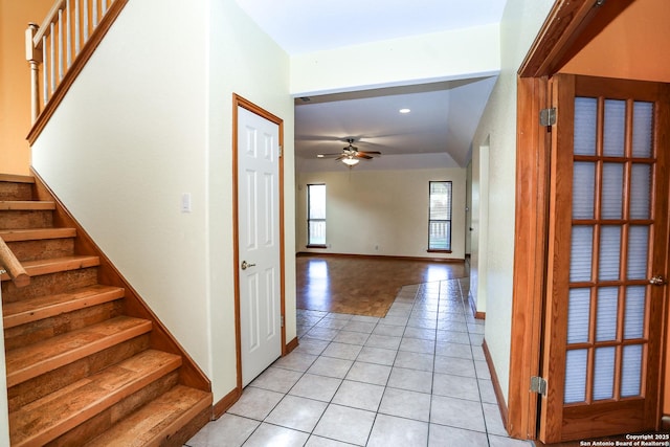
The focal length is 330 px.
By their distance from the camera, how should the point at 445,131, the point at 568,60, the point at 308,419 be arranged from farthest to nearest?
the point at 445,131 > the point at 308,419 > the point at 568,60

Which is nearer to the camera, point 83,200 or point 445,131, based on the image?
point 83,200

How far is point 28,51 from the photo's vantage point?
2.81 m

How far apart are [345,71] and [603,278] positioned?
232 cm

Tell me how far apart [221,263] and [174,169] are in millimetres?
661

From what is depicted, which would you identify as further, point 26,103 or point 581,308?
point 26,103

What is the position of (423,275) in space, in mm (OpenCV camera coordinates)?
(1764, 1044, 6488)

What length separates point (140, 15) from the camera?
7.00 feet

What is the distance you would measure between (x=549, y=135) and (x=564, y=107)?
153 mm

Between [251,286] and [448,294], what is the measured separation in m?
3.59

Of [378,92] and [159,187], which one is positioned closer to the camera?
[159,187]

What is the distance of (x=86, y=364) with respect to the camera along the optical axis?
182cm

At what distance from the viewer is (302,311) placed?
13.9ft

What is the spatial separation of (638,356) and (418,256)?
657 cm

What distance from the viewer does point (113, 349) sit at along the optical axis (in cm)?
197

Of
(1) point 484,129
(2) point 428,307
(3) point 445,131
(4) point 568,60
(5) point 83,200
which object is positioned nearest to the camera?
(4) point 568,60

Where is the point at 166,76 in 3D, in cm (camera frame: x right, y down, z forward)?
(-106, -93, 205)

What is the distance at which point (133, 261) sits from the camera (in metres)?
2.24

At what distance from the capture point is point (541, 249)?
5.77ft

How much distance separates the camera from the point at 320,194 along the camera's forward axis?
30.5ft

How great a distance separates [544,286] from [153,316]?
2.42m

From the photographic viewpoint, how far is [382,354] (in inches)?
115

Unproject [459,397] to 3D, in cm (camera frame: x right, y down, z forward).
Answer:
(86, 120, 225)
